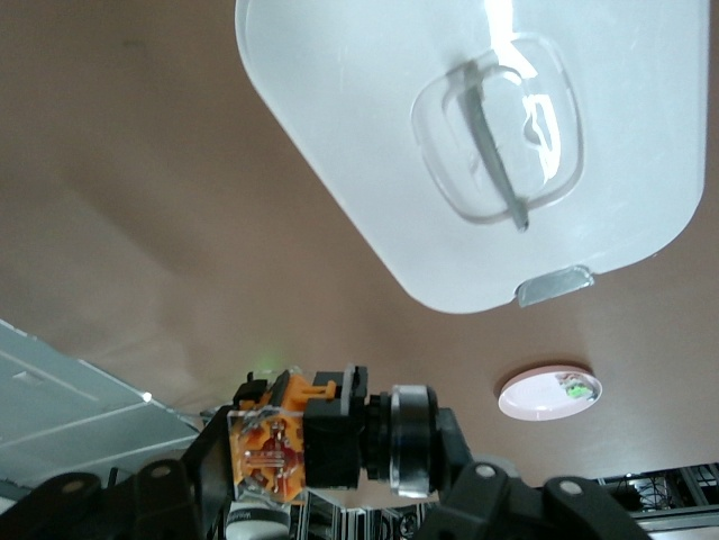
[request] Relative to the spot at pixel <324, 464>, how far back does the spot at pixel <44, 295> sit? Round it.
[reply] 50 centimeters
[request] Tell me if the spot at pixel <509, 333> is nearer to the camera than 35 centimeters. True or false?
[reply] false
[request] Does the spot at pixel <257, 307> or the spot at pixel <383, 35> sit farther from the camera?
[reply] the spot at pixel <257, 307>
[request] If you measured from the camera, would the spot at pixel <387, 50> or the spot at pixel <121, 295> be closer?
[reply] the spot at pixel <387, 50>
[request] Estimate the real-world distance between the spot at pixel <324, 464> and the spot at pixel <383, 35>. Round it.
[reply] 22 centimeters
